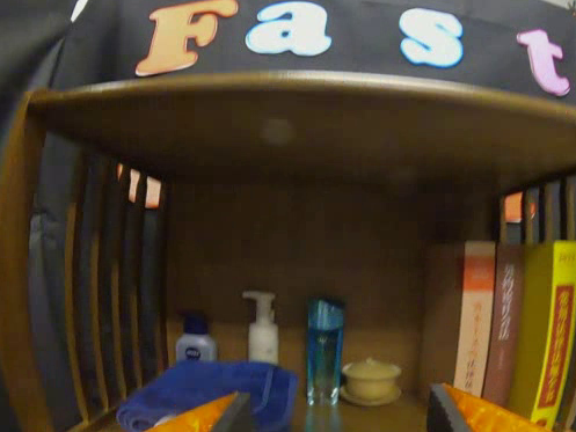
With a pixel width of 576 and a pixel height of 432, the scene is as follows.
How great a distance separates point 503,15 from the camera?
3.144 feet

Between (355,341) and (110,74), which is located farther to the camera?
(110,74)

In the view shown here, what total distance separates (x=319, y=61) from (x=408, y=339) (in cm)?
78.6

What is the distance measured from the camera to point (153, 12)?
37.91 inches

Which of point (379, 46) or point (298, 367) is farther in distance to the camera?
point (379, 46)

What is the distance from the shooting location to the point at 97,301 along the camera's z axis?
0.39 meters

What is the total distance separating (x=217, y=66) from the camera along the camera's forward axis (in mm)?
917

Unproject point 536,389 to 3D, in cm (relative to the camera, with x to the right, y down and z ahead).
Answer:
(27.4, 22.2, 31.6)

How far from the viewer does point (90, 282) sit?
1.269 ft

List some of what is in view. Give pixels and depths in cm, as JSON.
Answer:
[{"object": "blue cap", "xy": [195, 322], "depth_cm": 54.5}, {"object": "white pump bottle", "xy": [262, 328], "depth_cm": 53.6}, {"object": "folded blue towel", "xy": [197, 393], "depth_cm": 38.0}, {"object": "wooden cabinet", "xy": [335, 127], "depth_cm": 33.0}, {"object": "tall blue bottle", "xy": [325, 349], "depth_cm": 50.4}, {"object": "low cream lidded jar", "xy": [370, 381], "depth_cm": 46.4}]

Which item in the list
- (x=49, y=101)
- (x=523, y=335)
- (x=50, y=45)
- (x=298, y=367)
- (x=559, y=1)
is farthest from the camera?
(x=559, y=1)

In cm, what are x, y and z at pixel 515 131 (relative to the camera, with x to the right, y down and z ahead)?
(19.5, -9.0, 28.3)

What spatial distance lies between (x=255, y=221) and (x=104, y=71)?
2.497 ft

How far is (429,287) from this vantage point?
54.0 cm

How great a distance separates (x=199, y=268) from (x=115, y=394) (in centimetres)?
26.8

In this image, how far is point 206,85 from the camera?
0.26 metres

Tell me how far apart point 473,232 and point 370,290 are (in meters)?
0.21

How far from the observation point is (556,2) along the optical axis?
40.63 inches
